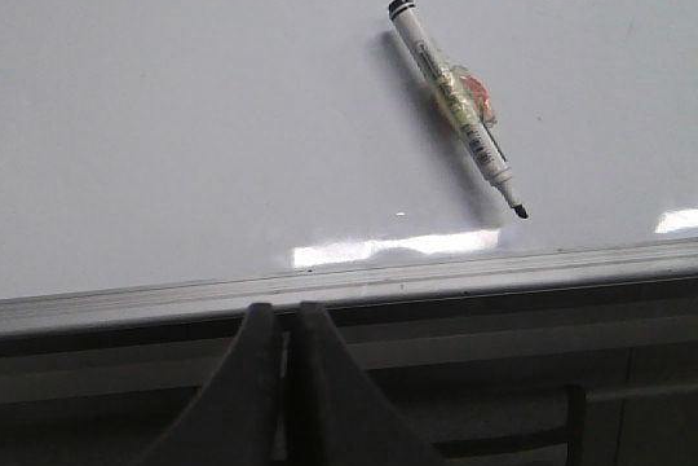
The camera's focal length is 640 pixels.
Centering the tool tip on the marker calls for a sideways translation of 3.6 inches to the right.
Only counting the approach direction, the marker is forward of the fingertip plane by 9.4 inches.
